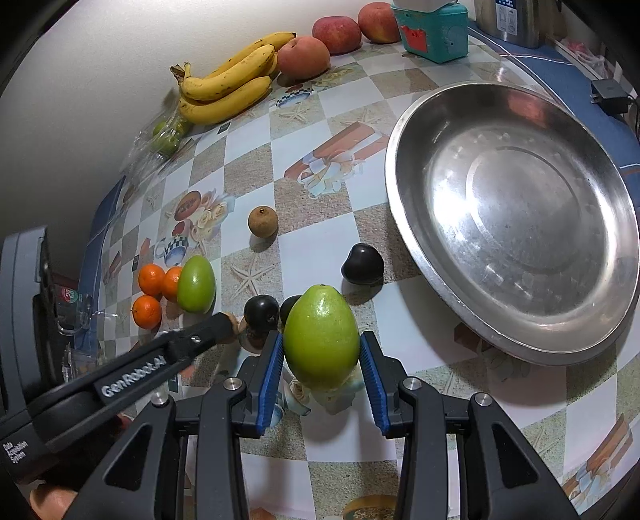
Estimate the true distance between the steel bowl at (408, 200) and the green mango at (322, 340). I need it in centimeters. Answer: Around 10.1 centimeters, point to point.
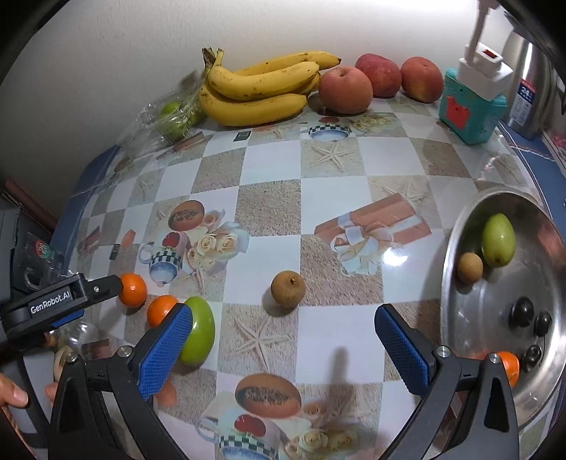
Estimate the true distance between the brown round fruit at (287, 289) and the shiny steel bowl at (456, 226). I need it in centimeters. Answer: Around 13.6 centimeters, point to point.
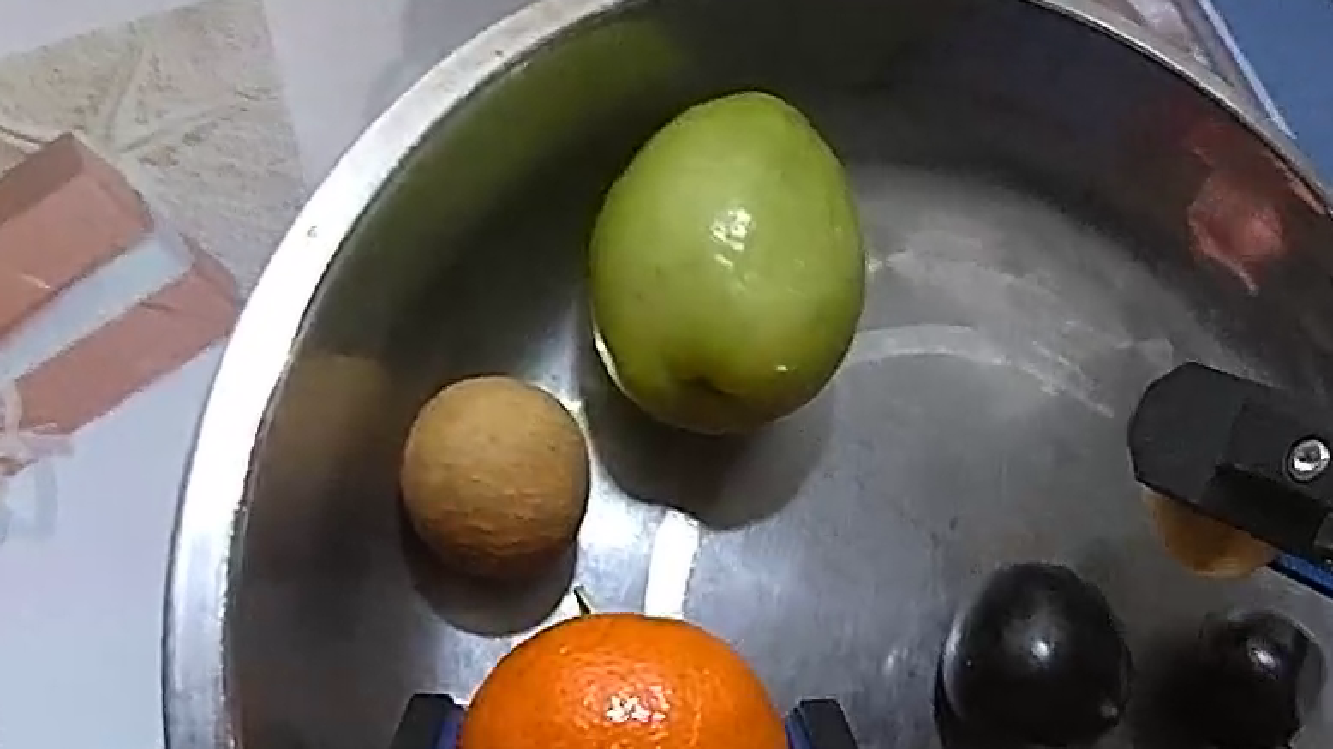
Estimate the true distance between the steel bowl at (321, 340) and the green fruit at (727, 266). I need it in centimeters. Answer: Around 5.2 centimeters, point to point.
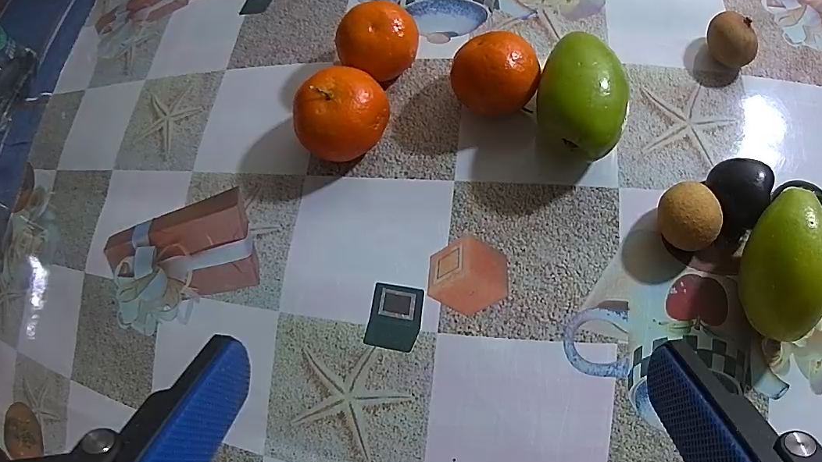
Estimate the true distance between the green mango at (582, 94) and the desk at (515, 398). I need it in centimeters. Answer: Around 11.0 centimeters, point to point.
